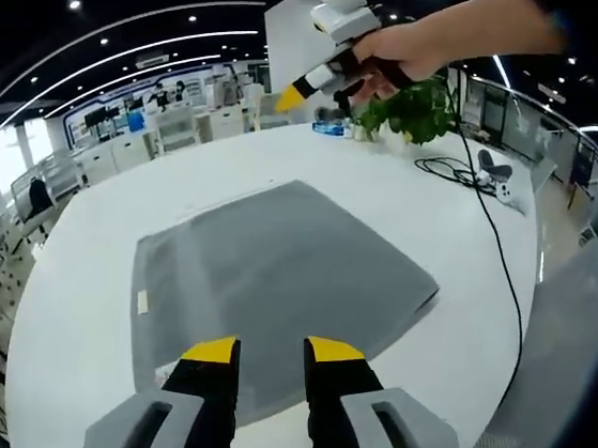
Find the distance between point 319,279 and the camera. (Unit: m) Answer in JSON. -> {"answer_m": 0.277}
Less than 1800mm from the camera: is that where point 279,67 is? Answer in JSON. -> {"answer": false}
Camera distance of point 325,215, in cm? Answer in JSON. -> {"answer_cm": 39.7}
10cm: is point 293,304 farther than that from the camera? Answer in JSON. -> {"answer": true}
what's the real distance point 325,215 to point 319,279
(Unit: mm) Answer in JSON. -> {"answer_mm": 148}
